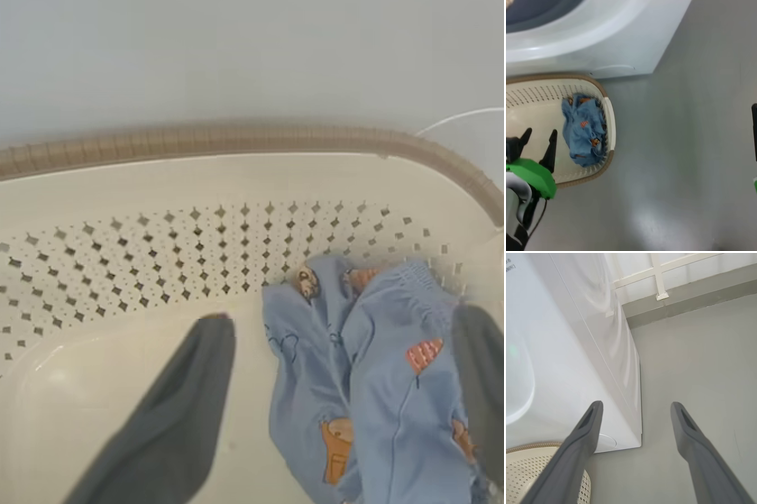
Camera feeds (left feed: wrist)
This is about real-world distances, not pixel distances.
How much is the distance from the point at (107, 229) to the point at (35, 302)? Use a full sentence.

distance from the point at (107, 229) to the point at (35, 302) is roughly 6.7 centimeters

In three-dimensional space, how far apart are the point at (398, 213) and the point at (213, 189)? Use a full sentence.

The distance from the point at (398, 213) to the point at (213, 189) is 9.8 centimeters.

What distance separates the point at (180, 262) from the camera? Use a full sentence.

Relative to the camera, the point at (180, 262) sits at a depth of 33.4 centimeters.

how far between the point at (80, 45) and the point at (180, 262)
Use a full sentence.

Measured point to point, the point at (80, 45) and the point at (180, 262) are 14.7 centimeters apart.

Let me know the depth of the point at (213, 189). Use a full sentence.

The point at (213, 189) has a depth from the camera of 28.6 centimeters.

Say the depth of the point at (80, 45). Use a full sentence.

By my estimate, the point at (80, 45) is 21.7 centimeters from the camera.

